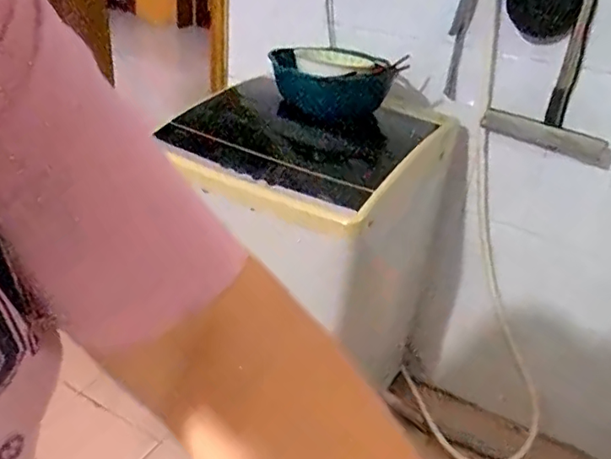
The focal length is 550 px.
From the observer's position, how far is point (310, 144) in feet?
3.703

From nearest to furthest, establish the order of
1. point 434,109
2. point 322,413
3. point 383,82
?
point 322,413 < point 383,82 < point 434,109

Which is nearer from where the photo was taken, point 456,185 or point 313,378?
point 313,378

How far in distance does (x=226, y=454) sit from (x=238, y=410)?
18mm

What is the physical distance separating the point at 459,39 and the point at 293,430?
1.100m

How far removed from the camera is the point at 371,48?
125.5 centimetres

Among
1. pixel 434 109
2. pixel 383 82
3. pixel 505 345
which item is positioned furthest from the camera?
pixel 505 345

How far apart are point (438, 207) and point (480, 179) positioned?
114mm

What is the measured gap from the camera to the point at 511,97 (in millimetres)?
1207

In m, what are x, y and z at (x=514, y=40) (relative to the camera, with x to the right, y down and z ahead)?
(0.417, -0.379, 1.108)

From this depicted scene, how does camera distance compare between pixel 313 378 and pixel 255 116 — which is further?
pixel 255 116

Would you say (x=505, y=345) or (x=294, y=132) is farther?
(x=505, y=345)

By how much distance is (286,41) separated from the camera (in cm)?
137.8

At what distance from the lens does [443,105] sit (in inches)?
47.77

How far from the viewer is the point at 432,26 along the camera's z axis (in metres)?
1.183

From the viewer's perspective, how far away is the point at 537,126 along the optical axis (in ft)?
3.640

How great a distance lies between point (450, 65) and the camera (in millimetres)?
1184

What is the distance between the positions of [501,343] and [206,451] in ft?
4.109

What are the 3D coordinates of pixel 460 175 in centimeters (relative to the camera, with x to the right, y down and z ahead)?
(34.8, -12.0, 124.7)

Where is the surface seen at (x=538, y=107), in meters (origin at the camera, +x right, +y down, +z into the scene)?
(0.490, -0.257, 1.170)

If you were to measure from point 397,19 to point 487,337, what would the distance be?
30.76 inches

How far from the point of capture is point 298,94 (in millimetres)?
1112

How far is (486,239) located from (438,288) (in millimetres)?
165
